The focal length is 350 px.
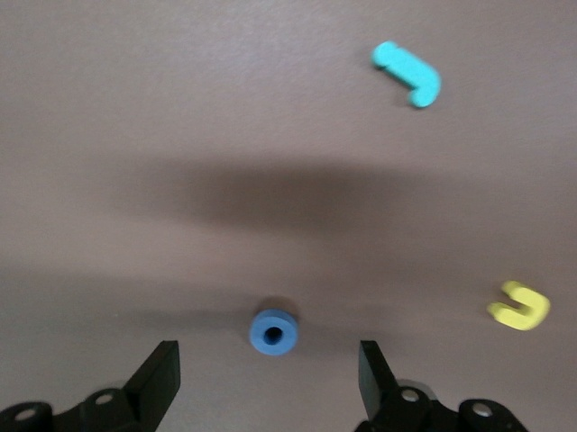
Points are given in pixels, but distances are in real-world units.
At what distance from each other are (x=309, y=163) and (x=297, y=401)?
0.466ft

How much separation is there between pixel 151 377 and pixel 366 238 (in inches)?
4.45

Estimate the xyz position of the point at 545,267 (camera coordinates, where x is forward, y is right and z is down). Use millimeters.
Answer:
(186, 137, 26)

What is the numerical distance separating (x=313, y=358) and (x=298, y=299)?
0.130ft

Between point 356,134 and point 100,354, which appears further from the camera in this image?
point 100,354

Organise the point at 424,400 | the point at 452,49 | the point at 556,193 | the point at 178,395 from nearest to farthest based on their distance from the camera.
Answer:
the point at 424,400, the point at 452,49, the point at 556,193, the point at 178,395

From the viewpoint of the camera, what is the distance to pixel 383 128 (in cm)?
16.1

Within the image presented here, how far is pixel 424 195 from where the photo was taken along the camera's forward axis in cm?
17.1

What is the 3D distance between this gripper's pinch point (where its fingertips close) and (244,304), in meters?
0.031

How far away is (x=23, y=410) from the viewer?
3.86 inches

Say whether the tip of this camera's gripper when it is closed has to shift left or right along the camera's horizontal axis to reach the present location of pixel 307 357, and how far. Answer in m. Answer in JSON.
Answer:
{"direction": "right", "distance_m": 0.020}

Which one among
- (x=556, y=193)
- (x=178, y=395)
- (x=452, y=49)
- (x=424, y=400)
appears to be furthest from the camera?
(x=178, y=395)

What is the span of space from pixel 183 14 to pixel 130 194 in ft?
0.273

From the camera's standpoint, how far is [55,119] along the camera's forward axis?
0.508 ft

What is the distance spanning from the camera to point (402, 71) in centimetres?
14.7

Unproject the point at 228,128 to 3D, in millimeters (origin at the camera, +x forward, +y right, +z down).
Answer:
(159, -29, -42)

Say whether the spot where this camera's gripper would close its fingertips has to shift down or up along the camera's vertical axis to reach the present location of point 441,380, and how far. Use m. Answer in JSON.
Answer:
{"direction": "down", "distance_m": 0.033}

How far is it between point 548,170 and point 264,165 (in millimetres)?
139

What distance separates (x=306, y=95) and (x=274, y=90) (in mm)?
15

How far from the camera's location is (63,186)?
6.46 inches

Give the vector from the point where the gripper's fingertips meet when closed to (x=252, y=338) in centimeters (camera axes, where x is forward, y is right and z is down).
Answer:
(2.1, -1.0, 0.1)

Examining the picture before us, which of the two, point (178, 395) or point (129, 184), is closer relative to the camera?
point (129, 184)

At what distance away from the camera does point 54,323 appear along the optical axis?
18.6 centimetres

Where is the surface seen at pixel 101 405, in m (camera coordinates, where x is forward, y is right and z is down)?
(0.103, -0.057, 0.056)

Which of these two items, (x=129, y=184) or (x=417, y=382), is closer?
(x=129, y=184)

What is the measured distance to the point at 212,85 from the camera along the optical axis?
0.153 meters

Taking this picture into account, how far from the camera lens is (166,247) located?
0.175 m
